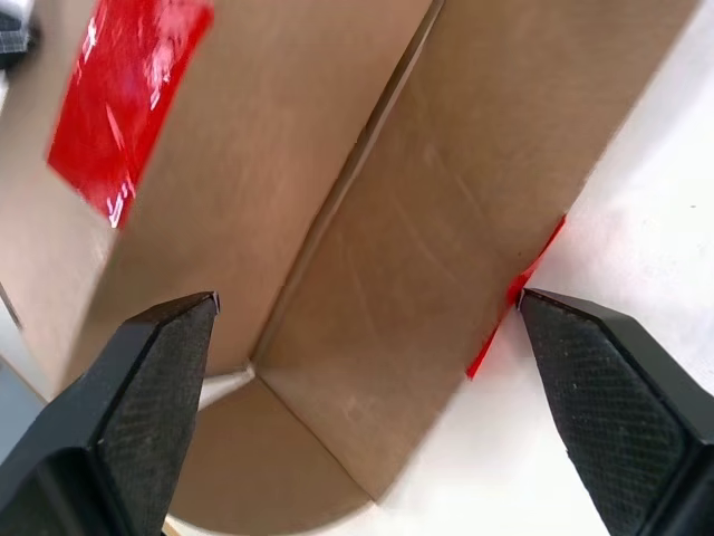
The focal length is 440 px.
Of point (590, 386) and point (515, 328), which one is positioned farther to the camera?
point (515, 328)

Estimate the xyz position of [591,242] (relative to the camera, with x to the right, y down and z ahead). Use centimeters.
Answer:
(5.3, -0.6, 9.7)

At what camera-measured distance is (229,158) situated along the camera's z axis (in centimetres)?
8.9

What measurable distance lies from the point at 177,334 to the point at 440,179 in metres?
0.072

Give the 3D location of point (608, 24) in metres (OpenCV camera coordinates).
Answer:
(0.055, -0.052, 0.092)

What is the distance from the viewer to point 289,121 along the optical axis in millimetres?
99

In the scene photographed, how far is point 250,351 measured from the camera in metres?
0.152

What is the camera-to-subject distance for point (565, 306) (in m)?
0.084

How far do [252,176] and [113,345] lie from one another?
4.8 cm

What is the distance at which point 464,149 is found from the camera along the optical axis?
109mm

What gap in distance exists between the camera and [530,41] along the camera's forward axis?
0.329ft

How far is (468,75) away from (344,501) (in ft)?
0.384

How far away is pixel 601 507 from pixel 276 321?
4.06 inches

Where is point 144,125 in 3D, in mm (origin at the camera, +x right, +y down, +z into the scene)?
(-36, -24, 75)

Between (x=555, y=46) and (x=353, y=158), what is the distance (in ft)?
0.190

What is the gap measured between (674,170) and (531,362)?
51 millimetres

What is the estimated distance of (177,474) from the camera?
78 millimetres

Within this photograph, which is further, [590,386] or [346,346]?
[346,346]

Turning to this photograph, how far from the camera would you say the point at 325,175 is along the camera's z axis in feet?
0.412

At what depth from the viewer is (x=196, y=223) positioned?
93 millimetres

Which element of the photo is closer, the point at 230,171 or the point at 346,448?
the point at 230,171
